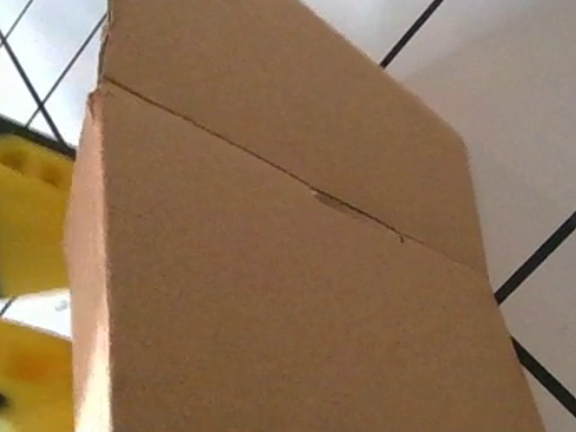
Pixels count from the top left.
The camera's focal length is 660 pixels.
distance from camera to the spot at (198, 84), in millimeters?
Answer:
Approx. 130 mm.
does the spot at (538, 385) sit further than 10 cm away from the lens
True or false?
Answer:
True.
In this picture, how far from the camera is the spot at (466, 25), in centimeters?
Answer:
Approx. 24.9 cm.
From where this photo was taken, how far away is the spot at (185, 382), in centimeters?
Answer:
Approx. 9.4 cm.
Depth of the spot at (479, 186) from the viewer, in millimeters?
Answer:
Approx. 226 mm.
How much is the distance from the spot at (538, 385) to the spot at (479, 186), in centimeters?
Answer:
Approx. 6.8 cm.
